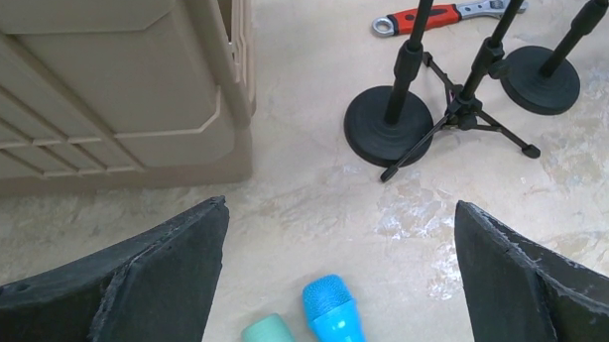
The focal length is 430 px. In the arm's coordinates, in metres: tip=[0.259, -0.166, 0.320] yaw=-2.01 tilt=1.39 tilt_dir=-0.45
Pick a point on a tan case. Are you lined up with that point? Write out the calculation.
Tan case: pixel (96, 76)
Spot straight below the gripper: (327, 324)
Gap right in the image: about -0.102 m
Gap up in the image: about 0.056 m
Image right, in the arm's axes = (cos(yaw), sin(yaw)) = (cos(-2.01), sin(-2.01)) = (-0.425, -0.905)
Image up, in the arm's axes = (-sin(yaw), cos(yaw)) = (0.905, -0.425)
Move = gap right * image right + gap up * image up = -0.102 * (-0.425, -0.905) + 0.056 * (0.905, -0.425) = (0.094, 0.069) m
Target = tip + move = (0.259, -0.166) + (0.094, 0.069) = (0.353, -0.097) m
Distance to move = sqrt(0.094^2 + 0.069^2) = 0.117 m
Lined up (within 0.02 m)? 0.117 >= 0.02, so no
